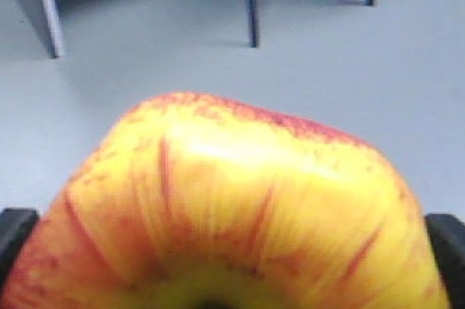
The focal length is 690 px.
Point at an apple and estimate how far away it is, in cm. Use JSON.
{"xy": [228, 284], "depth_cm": 10.4}
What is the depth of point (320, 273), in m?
0.101
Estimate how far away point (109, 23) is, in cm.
175.3
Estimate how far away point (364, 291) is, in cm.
10.1
